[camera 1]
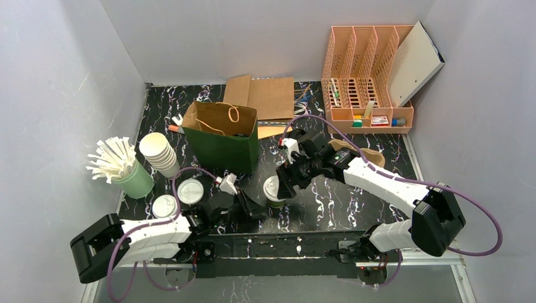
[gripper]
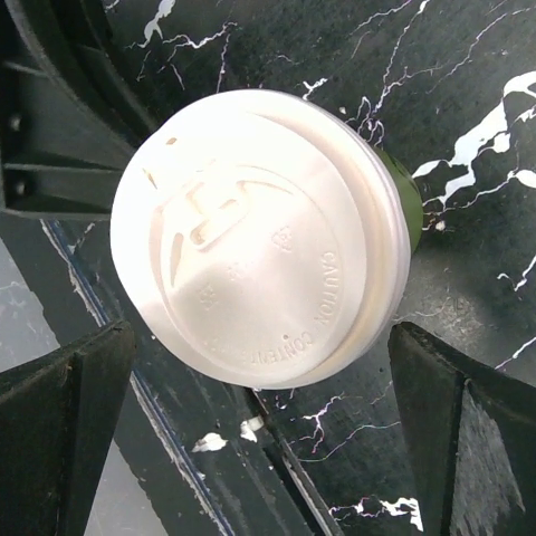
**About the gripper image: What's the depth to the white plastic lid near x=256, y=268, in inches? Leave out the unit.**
5.2

